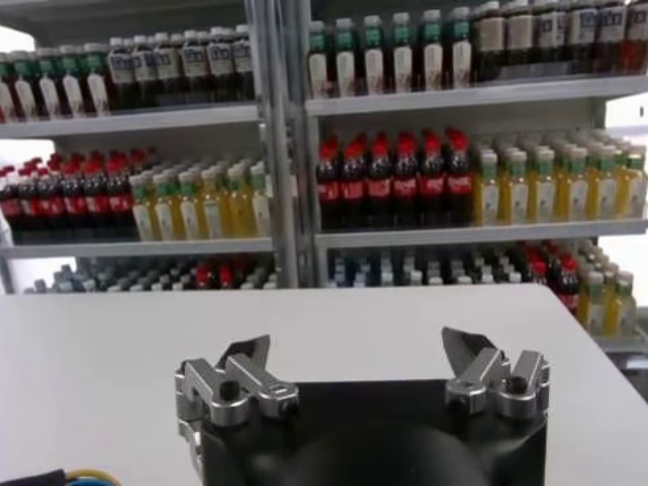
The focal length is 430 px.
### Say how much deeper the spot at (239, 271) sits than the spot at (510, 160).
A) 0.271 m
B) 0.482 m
A

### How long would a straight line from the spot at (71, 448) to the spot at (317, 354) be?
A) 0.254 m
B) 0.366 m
A

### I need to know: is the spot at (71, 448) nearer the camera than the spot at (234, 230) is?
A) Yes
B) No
A

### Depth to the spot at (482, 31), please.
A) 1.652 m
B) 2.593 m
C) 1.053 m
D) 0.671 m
C

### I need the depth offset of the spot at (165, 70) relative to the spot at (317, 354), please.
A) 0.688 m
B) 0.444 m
A

